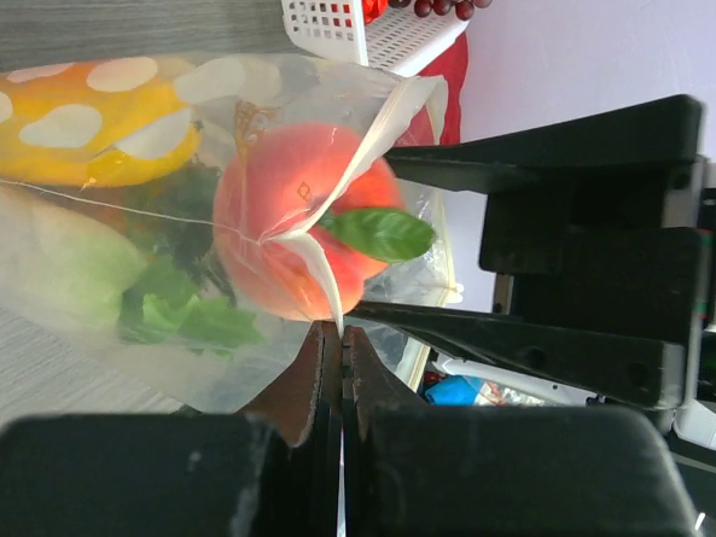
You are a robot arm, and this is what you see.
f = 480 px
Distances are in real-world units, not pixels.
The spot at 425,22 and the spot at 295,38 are 173 millimetres apart.
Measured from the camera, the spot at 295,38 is 429 millimetres away.
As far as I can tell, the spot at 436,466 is 32 millimetres from the camera.
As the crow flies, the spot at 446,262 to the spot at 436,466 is 229 millimetres.
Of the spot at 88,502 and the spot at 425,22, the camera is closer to the spot at 88,502.
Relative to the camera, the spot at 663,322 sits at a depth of 160 millimetres.
